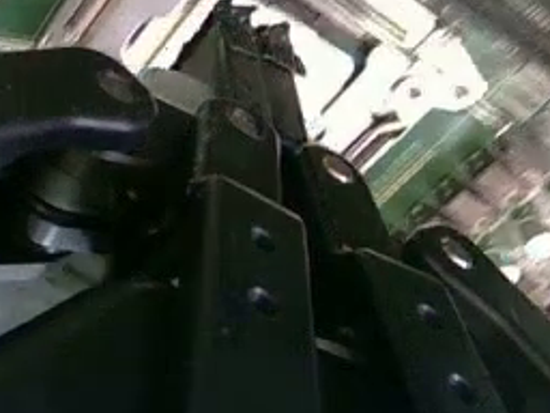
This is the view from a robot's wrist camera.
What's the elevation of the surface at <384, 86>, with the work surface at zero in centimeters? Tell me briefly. It's 0.0 cm up.
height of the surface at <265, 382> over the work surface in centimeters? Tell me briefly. It's 12.1 cm up.
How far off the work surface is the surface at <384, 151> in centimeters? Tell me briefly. Its height is 0.0 cm.
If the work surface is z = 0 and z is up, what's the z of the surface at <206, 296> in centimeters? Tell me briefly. Its height is 11.2 cm.
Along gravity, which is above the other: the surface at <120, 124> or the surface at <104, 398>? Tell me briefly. It's the surface at <104, 398>.
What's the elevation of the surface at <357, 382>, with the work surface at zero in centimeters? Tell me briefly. Its height is 11.1 cm.
